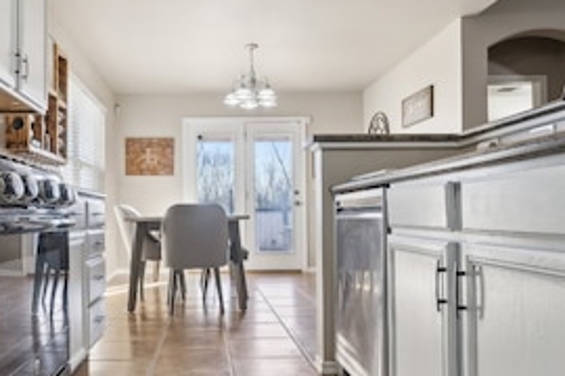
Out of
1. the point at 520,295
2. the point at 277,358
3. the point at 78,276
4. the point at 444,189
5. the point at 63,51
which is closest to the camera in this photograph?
the point at 520,295

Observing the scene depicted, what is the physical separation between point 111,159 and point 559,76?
16.8 feet

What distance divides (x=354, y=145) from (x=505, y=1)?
2.97 meters

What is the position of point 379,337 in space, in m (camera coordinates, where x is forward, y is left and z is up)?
(1.92, -0.31, -0.51)

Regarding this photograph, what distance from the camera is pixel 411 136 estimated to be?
2.69 meters

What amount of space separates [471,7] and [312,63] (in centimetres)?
207

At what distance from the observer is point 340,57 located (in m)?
6.20

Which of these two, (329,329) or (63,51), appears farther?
(63,51)

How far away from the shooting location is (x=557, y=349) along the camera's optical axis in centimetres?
97

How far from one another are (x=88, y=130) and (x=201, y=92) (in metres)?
2.16

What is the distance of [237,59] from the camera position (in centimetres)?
608

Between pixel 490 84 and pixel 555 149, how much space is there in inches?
222

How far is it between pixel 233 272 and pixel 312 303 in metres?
0.74

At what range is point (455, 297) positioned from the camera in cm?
135

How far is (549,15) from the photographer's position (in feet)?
16.2

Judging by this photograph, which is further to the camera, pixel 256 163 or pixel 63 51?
pixel 256 163

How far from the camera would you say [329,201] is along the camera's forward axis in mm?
2666

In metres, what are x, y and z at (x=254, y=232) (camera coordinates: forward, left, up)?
(7.73, 0.44, -0.64)

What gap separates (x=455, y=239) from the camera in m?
1.37

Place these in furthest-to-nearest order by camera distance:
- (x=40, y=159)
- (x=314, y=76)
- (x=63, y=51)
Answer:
1. (x=314, y=76)
2. (x=63, y=51)
3. (x=40, y=159)

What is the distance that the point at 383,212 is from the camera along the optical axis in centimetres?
189

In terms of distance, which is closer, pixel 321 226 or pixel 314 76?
pixel 321 226

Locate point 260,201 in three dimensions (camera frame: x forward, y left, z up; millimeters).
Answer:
(7751, 357, -208)
